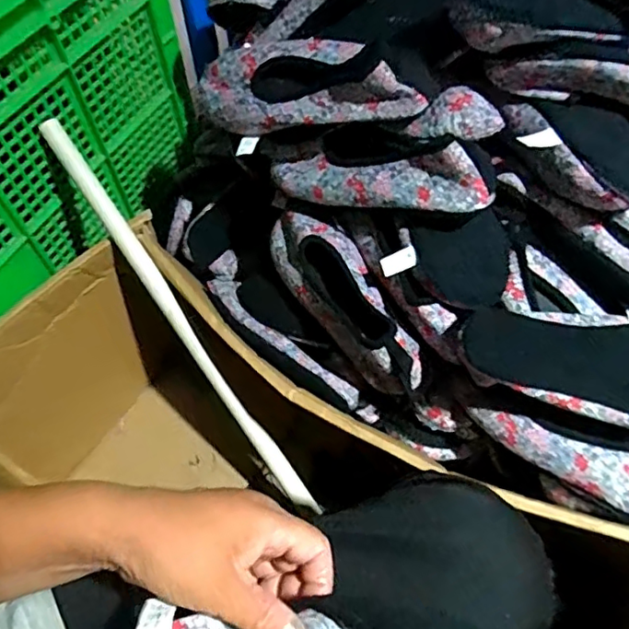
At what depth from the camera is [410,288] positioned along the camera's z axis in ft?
1.91

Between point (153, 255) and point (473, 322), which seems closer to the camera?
point (473, 322)

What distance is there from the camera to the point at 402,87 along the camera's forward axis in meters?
0.53

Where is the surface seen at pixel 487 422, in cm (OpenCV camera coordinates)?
(17.4, 10.8, 58.8)

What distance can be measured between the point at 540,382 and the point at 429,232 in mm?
179

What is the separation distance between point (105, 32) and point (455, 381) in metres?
0.58

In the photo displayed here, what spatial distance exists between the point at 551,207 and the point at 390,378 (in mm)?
230

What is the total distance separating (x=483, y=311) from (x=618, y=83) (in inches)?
9.68

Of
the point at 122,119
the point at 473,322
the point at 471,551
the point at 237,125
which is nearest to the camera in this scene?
the point at 471,551

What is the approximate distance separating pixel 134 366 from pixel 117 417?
0.288ft

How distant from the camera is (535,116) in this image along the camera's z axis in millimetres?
562

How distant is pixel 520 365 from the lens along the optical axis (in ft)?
1.73

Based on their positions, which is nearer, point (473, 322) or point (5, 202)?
point (473, 322)

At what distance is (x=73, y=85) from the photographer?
67.8cm

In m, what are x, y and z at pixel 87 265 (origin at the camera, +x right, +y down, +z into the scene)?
(-0.270, -0.058, 0.676)

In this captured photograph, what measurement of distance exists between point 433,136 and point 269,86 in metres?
0.18

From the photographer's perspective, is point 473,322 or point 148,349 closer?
point 473,322

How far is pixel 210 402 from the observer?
0.92m

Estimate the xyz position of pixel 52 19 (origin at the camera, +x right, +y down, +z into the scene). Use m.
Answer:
(-0.280, -0.316, 0.604)

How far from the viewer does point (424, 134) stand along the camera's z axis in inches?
22.22

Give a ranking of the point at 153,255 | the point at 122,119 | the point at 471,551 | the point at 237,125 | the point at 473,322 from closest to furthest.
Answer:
the point at 471,551, the point at 473,322, the point at 237,125, the point at 153,255, the point at 122,119

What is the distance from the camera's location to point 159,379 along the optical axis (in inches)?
34.72

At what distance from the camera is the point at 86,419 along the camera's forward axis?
820mm
